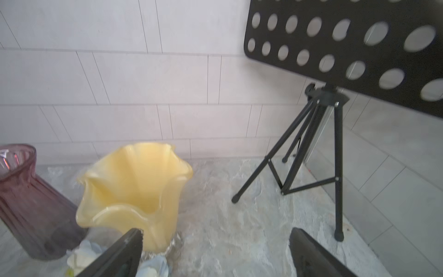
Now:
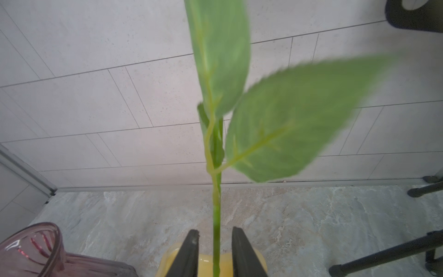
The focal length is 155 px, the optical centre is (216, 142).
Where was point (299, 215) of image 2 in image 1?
[220, 175]
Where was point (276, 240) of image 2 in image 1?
[203, 189]
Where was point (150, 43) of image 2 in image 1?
[116, 40]
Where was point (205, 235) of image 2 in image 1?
hidden
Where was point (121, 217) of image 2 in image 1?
[66, 187]
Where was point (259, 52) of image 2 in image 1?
[190, 60]
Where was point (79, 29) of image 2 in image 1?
[58, 18]
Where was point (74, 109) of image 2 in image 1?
[33, 80]
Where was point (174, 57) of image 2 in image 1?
[133, 53]
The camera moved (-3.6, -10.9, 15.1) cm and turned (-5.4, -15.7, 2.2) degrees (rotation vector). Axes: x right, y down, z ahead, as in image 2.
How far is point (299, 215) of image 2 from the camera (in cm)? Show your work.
In image 1: (220, 175)
Lens distortion: small, but non-square pixels can throw off triangulation
Estimated depth ≈ 36.7 cm
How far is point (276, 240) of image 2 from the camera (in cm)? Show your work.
In image 1: (203, 189)
Lens distortion: small, but non-square pixels can throw off triangulation
Estimated depth ≈ 34.0 cm
